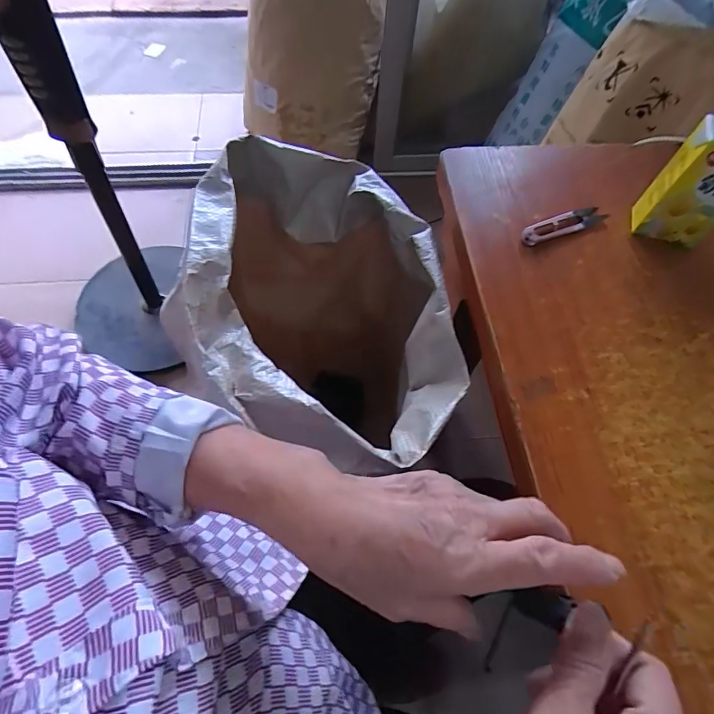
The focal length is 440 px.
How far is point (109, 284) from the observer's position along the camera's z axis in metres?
1.02

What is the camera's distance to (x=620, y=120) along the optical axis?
0.64m

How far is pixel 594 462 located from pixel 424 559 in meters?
0.20

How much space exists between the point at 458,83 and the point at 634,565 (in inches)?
48.28

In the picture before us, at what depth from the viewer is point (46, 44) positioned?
22.99 inches

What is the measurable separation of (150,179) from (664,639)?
1.43m

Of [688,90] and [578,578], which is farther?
[688,90]

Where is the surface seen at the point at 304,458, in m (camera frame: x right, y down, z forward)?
(-0.031, 0.059, 0.253)

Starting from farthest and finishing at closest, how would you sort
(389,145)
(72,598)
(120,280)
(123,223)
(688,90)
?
(389,145), (120,280), (123,223), (688,90), (72,598)

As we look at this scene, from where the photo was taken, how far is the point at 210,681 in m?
0.23

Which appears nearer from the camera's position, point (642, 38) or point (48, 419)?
point (48, 419)

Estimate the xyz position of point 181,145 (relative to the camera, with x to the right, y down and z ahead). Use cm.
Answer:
(-56.1, -67.4, 139.7)

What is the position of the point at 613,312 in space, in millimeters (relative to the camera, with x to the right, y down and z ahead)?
(239, -42, 407)

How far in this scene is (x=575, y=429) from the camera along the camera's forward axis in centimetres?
35.4

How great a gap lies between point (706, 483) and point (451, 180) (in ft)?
1.17

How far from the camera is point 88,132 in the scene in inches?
26.28

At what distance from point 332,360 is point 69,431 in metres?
0.64

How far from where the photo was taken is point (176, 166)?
1265mm

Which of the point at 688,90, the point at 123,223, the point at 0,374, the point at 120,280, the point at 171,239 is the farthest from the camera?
the point at 171,239

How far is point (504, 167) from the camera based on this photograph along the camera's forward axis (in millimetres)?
495

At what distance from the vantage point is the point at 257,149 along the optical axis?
504mm

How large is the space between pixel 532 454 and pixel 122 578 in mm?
288

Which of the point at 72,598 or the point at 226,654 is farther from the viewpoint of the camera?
the point at 226,654
